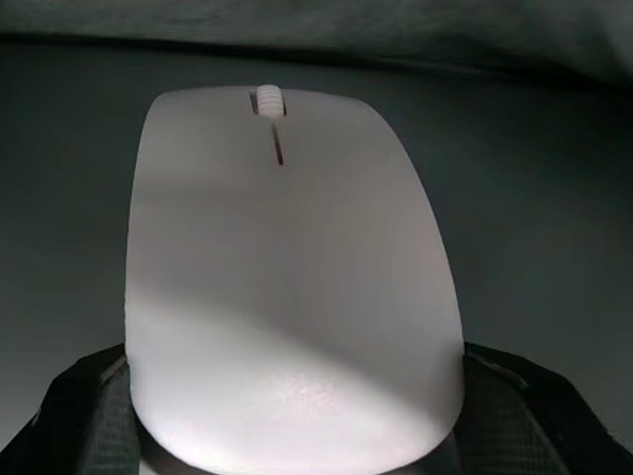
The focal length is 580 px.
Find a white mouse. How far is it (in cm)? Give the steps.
Position in the image: (296, 342)
Endpoints: (126, 284), (452, 284)
Apparent size = 452 − 126 = 326 px
Physical size ≈ 5.6 cm
Depth = focal length × physical size / apparent size = 580 × 5.6 / 326 = 10.0 cm
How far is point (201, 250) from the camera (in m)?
0.100
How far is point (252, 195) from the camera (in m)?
0.109
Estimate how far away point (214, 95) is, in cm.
13.0
